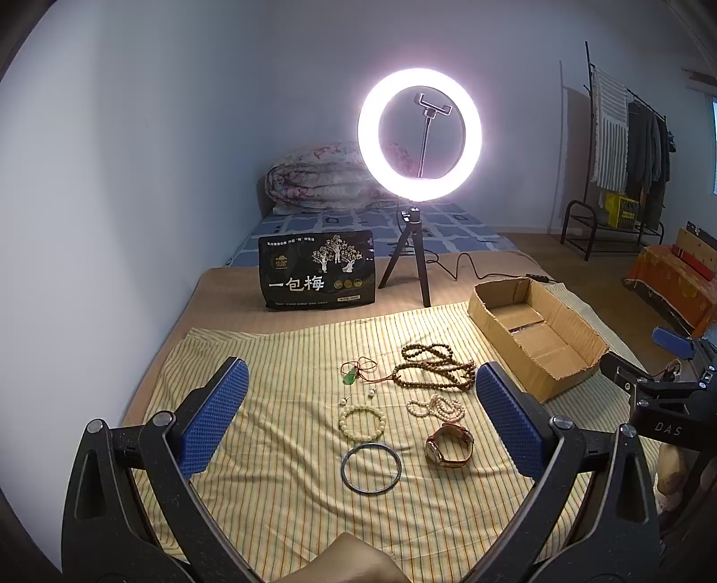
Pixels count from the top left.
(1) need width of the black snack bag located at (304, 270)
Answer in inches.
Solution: Approx. 6.1 in.
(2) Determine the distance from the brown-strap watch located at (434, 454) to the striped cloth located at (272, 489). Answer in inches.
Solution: Approx. 7.6 in.
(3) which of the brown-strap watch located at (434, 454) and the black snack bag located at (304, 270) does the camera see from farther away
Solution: The black snack bag.
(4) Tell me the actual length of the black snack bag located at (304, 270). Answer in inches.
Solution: Approx. 9.2 in.
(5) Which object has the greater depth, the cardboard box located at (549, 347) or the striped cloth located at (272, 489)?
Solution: The cardboard box.
